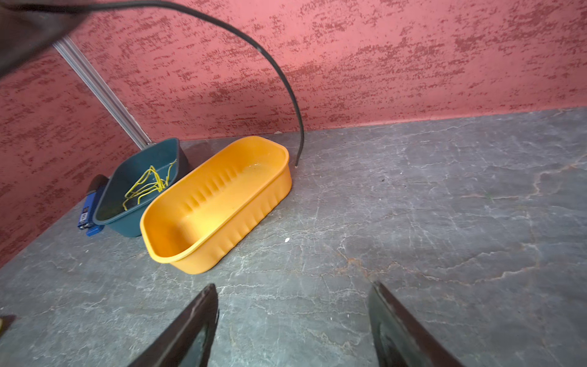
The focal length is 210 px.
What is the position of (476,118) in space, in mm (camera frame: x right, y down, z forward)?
(334, -101, 369)

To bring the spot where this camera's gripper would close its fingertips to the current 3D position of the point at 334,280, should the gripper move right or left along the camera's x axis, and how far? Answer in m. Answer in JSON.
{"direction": "right", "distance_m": 0.054}

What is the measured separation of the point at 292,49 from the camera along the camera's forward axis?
0.419 meters

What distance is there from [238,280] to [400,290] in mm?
200

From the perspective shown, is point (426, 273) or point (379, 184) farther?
point (379, 184)

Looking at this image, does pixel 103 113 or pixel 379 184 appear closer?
pixel 379 184

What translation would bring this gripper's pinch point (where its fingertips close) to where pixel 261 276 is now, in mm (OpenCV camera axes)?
(-38, 73, 184)

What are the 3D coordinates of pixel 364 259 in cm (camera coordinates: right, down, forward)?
(9.2, 9.4, 25.5)

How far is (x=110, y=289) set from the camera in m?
0.335

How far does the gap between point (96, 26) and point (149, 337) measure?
0.694 meters

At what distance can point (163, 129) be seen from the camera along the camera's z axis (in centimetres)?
72.7

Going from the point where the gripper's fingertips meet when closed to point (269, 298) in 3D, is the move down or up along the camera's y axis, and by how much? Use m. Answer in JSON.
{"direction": "down", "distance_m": 0.088}

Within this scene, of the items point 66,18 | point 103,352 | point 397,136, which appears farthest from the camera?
point 397,136

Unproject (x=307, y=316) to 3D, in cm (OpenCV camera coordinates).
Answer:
(1.9, 14.5, 23.0)

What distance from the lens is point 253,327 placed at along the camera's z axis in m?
0.238

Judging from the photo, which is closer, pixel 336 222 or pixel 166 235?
pixel 336 222

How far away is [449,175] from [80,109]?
958 millimetres

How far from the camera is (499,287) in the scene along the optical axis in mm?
201

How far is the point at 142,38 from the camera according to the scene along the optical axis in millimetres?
511

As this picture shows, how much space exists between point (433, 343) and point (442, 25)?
17.02 inches

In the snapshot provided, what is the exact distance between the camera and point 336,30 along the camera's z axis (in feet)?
1.228

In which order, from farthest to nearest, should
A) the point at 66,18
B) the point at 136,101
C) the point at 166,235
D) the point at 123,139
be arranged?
1. the point at 123,139
2. the point at 136,101
3. the point at 166,235
4. the point at 66,18

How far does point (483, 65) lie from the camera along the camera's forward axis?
0.346 m

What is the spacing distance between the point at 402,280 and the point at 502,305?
0.269 feet

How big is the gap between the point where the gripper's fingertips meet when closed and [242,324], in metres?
0.192

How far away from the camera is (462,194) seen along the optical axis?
0.278 meters

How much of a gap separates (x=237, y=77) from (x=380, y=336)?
534 mm
